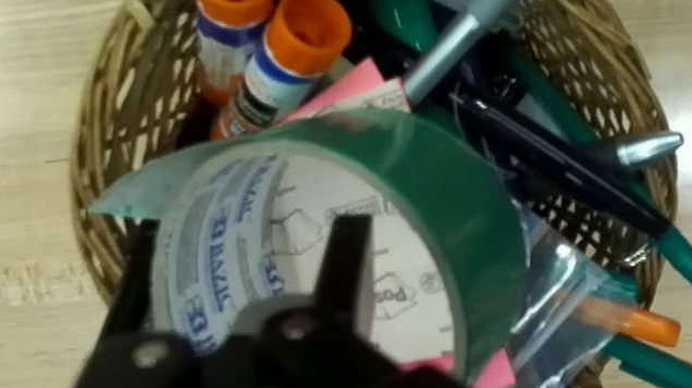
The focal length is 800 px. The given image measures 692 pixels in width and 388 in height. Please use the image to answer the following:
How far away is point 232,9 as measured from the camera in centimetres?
20.2

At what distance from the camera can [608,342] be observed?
0.227 m

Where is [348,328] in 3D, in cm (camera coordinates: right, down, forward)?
(0.1, 2.0, 11.9)

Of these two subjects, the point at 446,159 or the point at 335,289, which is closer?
the point at 335,289

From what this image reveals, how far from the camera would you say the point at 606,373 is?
1.268ft

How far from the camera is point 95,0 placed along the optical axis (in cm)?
33.3

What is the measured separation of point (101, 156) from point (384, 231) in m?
0.081

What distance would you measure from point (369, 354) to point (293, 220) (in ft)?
0.432

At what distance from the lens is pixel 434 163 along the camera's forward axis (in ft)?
0.619

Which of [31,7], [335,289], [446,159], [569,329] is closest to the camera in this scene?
[335,289]

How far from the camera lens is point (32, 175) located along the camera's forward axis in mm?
363

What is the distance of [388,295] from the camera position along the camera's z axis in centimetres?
22.1

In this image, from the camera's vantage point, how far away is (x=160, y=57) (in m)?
0.235

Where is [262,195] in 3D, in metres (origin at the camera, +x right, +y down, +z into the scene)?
(-0.023, 0.000, 0.233)

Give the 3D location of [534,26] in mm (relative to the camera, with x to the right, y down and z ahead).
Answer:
(61, -54, 252)

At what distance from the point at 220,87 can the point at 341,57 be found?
42mm

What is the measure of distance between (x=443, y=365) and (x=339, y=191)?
55 millimetres

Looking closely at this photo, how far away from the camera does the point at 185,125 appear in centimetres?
26.3

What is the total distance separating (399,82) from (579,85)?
0.071 meters

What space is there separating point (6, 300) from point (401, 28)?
0.241 m

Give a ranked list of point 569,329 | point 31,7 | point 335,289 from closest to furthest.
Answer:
point 335,289, point 569,329, point 31,7

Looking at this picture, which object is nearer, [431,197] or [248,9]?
[431,197]

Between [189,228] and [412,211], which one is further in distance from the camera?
[189,228]
